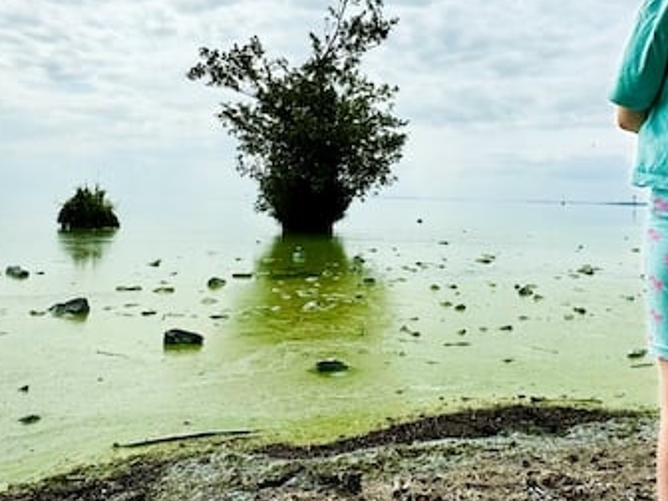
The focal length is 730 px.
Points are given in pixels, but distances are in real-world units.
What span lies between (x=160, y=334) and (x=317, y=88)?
577 inches

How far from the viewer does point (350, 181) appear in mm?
20853

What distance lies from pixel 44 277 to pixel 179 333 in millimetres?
4834

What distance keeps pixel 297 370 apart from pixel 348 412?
106 cm

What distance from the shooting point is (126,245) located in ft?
51.4

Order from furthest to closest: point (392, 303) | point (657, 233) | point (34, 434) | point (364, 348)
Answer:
point (392, 303), point (364, 348), point (34, 434), point (657, 233)

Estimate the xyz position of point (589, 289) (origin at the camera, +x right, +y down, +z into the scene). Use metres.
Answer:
(3.43, 0.52, 9.45)

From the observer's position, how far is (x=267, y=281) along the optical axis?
33.3 ft

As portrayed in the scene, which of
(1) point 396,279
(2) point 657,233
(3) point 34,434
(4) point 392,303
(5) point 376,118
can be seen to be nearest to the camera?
(2) point 657,233

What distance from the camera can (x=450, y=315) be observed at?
745 cm

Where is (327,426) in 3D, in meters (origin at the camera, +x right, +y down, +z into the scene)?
(-0.01, 0.90, 3.93)

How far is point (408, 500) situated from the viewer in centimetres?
255

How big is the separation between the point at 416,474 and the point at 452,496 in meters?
0.37

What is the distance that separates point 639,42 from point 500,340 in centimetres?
461

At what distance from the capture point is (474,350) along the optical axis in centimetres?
576

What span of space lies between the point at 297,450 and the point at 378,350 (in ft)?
8.13

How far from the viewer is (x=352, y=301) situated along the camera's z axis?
27.6 feet

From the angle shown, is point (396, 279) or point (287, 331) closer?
point (287, 331)

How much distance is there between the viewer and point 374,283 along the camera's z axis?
10.2m

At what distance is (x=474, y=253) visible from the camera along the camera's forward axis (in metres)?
15.6

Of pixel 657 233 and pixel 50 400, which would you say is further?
pixel 50 400

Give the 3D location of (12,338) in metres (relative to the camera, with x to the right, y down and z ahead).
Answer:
(-2.51, 0.68, 6.31)

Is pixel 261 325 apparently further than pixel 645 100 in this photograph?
Yes
